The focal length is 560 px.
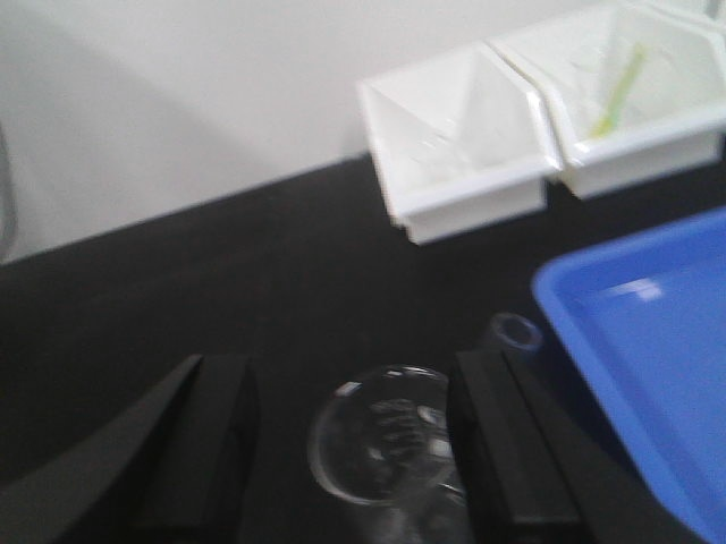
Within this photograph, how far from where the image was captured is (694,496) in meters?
0.29

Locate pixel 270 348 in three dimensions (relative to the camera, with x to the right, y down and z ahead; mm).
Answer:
(-69, 87, 488)

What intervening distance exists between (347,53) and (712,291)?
481 millimetres

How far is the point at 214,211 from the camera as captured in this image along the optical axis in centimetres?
75.5

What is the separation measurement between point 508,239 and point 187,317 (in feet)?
1.06

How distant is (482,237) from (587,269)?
0.12m

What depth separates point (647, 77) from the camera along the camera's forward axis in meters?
0.56

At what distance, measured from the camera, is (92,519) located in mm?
64

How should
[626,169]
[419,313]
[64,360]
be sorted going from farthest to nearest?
[64,360]
[626,169]
[419,313]

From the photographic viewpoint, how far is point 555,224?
0.51 m

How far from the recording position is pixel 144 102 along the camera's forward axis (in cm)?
71.3

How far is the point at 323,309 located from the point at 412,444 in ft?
0.79

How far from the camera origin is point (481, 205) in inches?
20.43

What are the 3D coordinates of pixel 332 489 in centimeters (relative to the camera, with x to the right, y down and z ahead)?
(-0.7, 10.5, 24.5)

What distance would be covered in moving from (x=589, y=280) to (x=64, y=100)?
2.114ft

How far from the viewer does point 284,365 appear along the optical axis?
46.5cm

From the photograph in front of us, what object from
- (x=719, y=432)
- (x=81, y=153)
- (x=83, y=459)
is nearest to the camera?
(x=83, y=459)

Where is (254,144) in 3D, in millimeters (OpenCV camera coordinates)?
(-128, -141, 751)

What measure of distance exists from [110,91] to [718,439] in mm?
706

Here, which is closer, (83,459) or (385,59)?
(83,459)

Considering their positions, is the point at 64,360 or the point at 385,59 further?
the point at 385,59

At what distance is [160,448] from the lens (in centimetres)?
8.6

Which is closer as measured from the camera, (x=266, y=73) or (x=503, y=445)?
(x=503, y=445)
